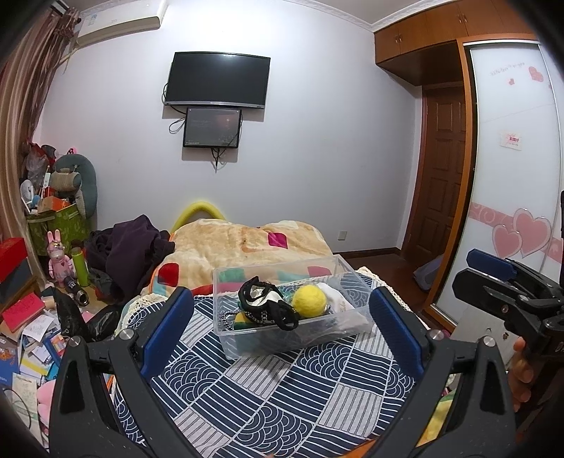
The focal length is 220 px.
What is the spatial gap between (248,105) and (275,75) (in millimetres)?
366

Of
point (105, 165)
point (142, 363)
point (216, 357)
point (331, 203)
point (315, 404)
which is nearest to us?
point (142, 363)

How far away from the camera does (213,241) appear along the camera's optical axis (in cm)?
82.4

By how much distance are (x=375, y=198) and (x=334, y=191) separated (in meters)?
0.516

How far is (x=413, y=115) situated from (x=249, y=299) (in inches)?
103.17

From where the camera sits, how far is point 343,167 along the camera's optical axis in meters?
1.826

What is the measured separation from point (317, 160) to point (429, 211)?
4.294ft

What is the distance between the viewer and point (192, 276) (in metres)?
0.665

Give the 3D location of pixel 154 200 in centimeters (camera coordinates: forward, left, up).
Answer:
(142.8, 96.5, 21.0)

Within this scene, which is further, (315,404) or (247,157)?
(247,157)

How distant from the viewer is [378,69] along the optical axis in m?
1.598

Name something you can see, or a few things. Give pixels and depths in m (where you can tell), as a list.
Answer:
- wardrobe [511, 159]
- clear plastic bin [247, 344]
- beige blanket [247, 243]: 0.848 m
- white cloth [340, 299]: 0.341 m
- pink rabbit toy [57, 256]
- blue patterned cloth [282, 387]: 0.237 m

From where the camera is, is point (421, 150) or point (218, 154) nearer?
point (218, 154)

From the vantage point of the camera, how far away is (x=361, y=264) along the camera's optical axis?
208.6 cm

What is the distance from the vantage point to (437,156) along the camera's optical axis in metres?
1.717

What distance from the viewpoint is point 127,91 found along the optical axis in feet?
3.486

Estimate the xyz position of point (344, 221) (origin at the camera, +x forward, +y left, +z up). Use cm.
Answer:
(202.3, -59.9, 6.4)

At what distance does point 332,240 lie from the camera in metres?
2.053
